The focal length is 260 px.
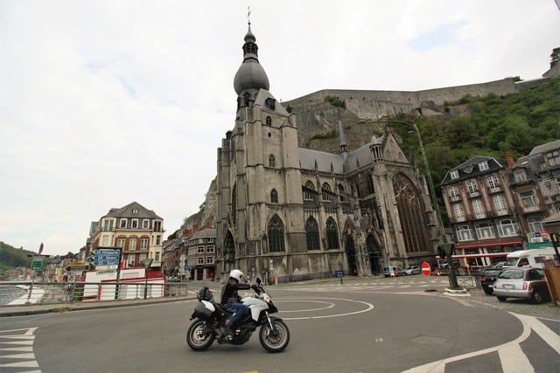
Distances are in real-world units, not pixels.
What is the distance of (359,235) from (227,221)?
1699cm

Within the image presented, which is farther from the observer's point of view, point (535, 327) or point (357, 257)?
point (357, 257)

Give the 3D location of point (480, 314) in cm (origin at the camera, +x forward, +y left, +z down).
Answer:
(714, -544, 348)

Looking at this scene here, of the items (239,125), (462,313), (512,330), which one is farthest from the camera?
(239,125)

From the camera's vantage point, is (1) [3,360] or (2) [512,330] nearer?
(1) [3,360]

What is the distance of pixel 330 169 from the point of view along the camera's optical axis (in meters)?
43.0

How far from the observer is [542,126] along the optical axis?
44.7m

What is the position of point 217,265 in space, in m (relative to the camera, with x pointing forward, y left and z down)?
(36.50, 8.67, 10.91)

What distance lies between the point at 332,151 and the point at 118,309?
5273 centimetres

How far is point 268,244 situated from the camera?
29.3m

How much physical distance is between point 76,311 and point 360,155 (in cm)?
4014

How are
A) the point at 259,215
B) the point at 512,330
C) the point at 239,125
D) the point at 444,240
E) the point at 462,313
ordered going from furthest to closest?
the point at 239,125 → the point at 259,215 → the point at 444,240 → the point at 462,313 → the point at 512,330

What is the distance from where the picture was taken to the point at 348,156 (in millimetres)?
46812

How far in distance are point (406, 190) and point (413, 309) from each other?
33232mm

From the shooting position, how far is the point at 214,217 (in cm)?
6334

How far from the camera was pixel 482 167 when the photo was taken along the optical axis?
98.2 feet

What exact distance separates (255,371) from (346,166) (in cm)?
4346

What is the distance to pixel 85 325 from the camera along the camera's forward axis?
7.27 meters

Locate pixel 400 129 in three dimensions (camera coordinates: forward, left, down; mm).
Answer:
(66250, -30247, -14299)

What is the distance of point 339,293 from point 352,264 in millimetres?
21196

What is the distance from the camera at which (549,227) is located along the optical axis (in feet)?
27.4

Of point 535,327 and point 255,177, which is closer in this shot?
point 535,327

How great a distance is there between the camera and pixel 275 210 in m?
31.5
